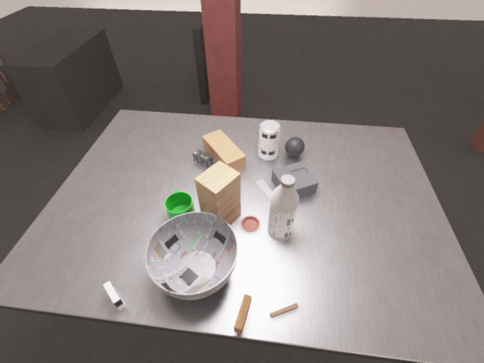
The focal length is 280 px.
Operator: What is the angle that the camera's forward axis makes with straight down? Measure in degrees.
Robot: 43 deg
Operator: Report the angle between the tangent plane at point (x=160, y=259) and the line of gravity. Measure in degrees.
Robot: 37 deg
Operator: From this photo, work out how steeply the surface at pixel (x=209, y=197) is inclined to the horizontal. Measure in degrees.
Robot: 90 deg
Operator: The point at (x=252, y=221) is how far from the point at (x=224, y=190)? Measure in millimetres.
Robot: 167 mm
